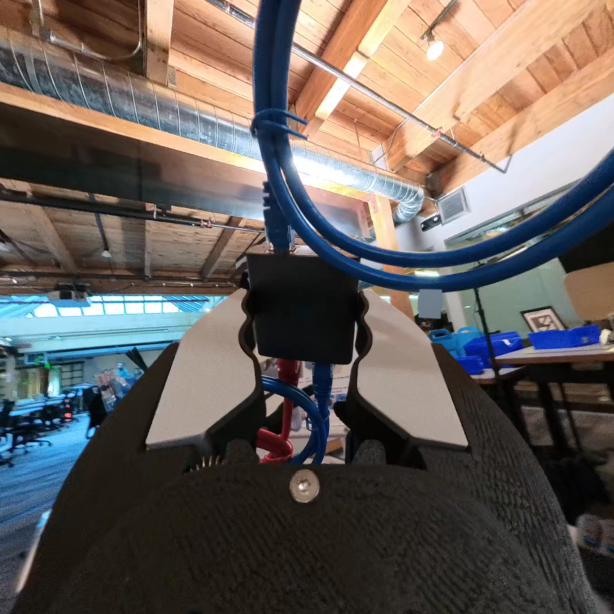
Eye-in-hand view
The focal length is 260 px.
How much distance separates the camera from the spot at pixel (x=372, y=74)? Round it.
235 centimetres
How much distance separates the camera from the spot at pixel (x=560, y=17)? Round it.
183 centimetres
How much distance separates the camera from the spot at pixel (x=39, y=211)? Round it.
326 centimetres
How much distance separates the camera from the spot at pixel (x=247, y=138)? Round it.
192 centimetres
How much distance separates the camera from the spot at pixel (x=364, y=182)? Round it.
259 centimetres
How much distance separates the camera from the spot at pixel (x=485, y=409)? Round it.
7 centimetres
